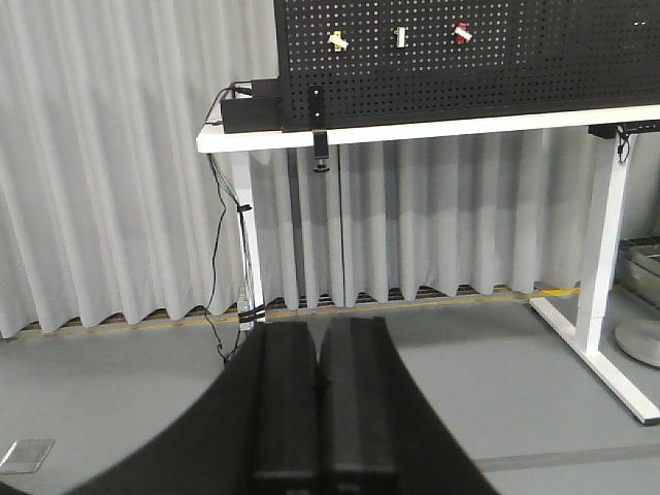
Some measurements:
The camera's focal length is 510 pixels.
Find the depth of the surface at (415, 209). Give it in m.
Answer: Around 1.90 metres.
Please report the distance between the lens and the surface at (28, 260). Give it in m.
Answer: Around 1.83 metres.
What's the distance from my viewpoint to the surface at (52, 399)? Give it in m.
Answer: Around 1.61 metres.
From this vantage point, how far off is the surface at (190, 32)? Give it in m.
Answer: Around 1.69 metres.
